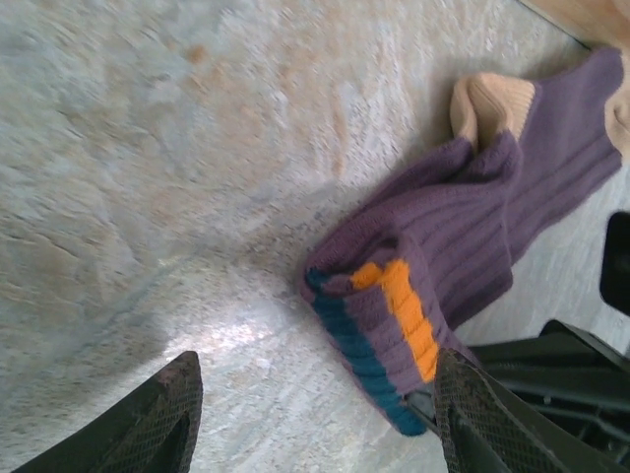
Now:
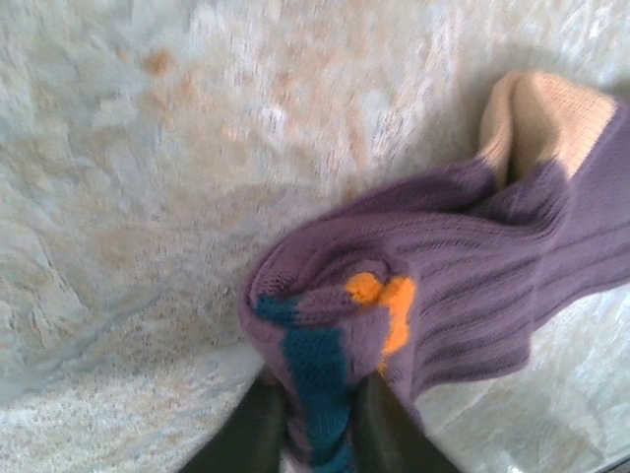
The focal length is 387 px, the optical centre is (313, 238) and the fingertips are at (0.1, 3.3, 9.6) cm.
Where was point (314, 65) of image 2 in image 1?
[304, 61]
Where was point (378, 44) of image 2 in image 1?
[347, 47]
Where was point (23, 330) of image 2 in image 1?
[85, 283]
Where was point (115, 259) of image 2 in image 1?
[162, 216]
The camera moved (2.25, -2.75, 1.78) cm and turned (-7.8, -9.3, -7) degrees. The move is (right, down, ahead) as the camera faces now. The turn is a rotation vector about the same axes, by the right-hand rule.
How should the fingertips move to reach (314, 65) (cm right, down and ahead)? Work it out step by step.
Match in image 1: (304, 61)
Lens distortion: small
Corrected for the turn = (304, 61) rotated by (7.8, 9.3, 7) degrees = (396, -6)
Disparity in x = 396 − 314 = 82 px
Pixels from centre = 396 − 313 = 83 px
Depth = (focal length × move right − pixels from centre × move ahead) / disparity = (387 × 2.25 − 83 × 1.78) / 82 = (870.75 − 147.74) / 82 = 723.01 / 82 = 8.8 cm
Right of the camera = (x − centre x) × depth / focal length = (314 − 313) × 8.8 / 387 = 0.0 cm
Down from the camera = (y − centre y) × depth / focal length = (65 − 238) × 8.8 / 387 = -3.9 cm
Offset = (right, down, depth) − fingertips = (0.0, -3.9, 8.8) − (0.1, 3.3, 9.6) = (-0.1, -7.2, -0.8) cm
Between the fingers? no
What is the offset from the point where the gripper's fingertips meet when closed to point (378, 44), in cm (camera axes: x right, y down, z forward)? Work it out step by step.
Match in image 1: (347, 47)
Lens distortion: small
Corrected for the turn = (347, 47) rotated by (7.8, 9.3, 7) degrees = (447, -21)
Disparity in x = 447 − 378 = 69 px
Pixels from centre = 447 − 313 = 134 px
Depth = (focal length × move right − pixels from centre × move ahead) / disparity = (387 × 2.25 − 134 × 1.78) / 69 = (870.75 − 238.52) / 69 = 632.23 / 69 = 9.2 cm
Right of the camera = (x − centre x) × depth / focal length = (378 − 313) × 9.2 / 387 = 1.5 cm
Down from the camera = (y − centre y) × depth / focal length = (44 − 238) × 9.2 / 387 = -4.6 cm
Offset = (right, down, depth) − fingertips = (1.5, -4.6, 9.2) − (0.1, 3.3, 9.6) = (1.4, -7.9, -0.4) cm
Between the fingers? no
